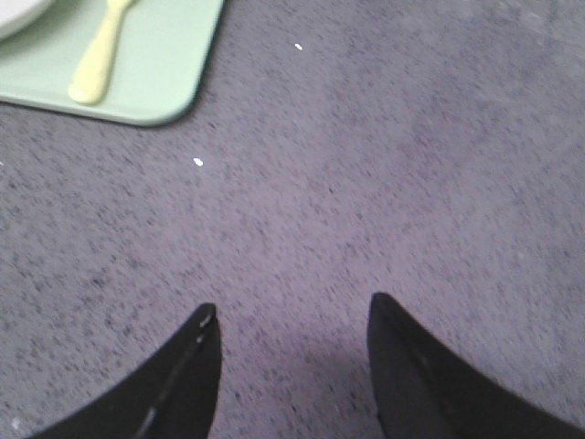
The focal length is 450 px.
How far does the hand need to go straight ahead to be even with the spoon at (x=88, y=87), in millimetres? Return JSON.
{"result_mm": 230}

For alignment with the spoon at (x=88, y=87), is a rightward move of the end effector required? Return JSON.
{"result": false}

